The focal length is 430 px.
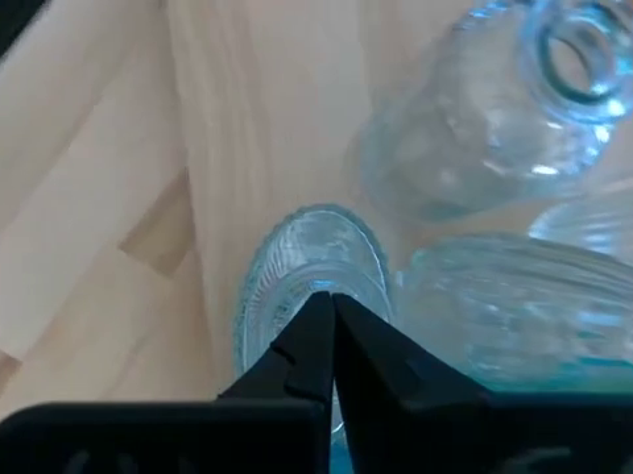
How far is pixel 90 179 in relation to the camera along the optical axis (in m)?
0.213

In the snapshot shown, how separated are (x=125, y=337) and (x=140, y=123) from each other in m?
0.112

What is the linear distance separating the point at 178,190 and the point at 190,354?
0.280 feet

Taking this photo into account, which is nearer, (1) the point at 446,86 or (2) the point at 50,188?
(1) the point at 446,86

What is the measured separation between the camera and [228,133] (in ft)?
0.615

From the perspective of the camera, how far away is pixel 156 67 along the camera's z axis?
0.225 meters

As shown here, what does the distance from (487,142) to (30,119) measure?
0.705 ft

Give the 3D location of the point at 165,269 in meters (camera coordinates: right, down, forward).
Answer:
(-0.078, 0.017, 0.216)

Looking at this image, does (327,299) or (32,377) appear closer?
(327,299)

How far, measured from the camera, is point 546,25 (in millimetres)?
107

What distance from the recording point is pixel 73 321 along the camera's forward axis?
0.205 m

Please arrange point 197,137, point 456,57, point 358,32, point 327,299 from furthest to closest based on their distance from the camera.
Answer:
point 358,32 → point 197,137 → point 456,57 → point 327,299

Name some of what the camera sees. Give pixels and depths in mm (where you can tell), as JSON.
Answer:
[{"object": "shelf", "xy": [256, 132], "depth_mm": 190}, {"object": "clear vase", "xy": [310, 285]}]

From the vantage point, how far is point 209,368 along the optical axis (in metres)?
0.216

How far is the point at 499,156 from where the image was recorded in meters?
0.127

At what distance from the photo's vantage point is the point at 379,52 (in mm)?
207

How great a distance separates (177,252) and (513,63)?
170mm

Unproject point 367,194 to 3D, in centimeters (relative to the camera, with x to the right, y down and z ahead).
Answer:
(2.3, -2.0, 19.8)
